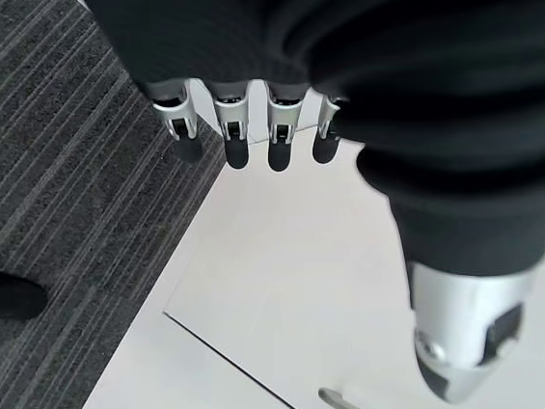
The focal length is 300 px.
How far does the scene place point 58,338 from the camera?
553 mm

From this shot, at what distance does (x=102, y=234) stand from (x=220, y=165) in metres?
0.309

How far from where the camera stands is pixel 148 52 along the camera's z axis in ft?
0.263

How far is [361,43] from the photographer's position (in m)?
0.051

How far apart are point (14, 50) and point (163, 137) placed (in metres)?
0.267

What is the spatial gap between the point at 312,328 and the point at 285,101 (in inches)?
10.46

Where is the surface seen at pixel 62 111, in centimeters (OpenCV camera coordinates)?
(-37.7, -16.6, 56.7)

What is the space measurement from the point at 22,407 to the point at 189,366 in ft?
1.134

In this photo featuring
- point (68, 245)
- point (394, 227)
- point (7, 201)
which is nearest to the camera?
point (394, 227)

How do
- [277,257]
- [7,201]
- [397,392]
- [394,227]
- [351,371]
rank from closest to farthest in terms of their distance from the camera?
[397,392], [351,371], [394,227], [277,257], [7,201]

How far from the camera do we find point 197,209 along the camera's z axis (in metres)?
0.735

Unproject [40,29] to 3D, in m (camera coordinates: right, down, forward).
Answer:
(-0.398, -0.299, 0.548)

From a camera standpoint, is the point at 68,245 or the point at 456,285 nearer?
the point at 456,285

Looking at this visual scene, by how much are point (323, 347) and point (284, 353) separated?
0.177 feet

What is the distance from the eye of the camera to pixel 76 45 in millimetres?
582

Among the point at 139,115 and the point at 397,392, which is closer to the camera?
the point at 397,392

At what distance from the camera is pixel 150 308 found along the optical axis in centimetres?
61.6

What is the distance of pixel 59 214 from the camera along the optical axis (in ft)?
1.839

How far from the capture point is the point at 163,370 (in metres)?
0.469

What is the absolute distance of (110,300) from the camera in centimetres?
61.0

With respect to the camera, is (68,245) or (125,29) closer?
(125,29)

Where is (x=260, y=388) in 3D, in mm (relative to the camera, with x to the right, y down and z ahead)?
(-13, 208, 329)

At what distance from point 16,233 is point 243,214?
1.255 ft
